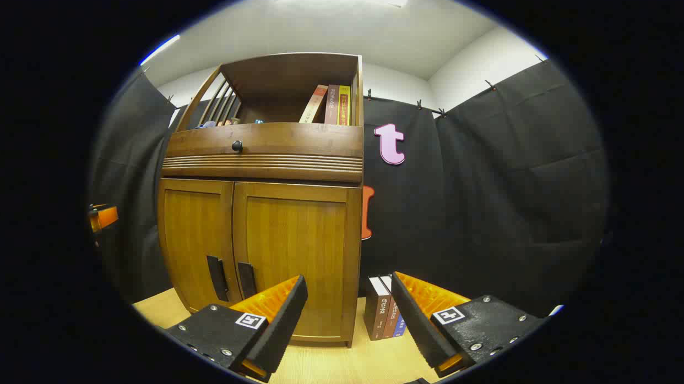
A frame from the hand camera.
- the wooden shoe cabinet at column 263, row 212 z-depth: 35 cm.
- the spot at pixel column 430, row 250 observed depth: 95 cm.
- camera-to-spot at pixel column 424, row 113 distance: 114 cm.
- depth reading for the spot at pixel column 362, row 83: 47 cm.
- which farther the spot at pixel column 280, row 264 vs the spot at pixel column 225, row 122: The spot at pixel column 225, row 122.
